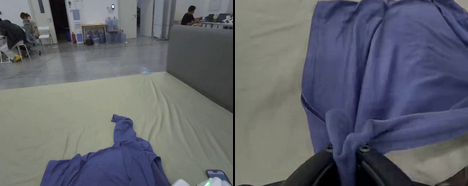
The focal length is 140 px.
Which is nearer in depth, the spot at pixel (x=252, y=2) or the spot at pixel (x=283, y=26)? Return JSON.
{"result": "spot at pixel (x=283, y=26)"}
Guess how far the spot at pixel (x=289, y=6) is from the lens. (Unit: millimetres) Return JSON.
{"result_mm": 323}
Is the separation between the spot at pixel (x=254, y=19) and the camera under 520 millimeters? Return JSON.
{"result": true}
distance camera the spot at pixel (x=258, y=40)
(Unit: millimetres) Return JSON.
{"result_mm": 271}
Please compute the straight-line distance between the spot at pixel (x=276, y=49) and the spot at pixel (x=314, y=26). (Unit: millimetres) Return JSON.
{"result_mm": 98}
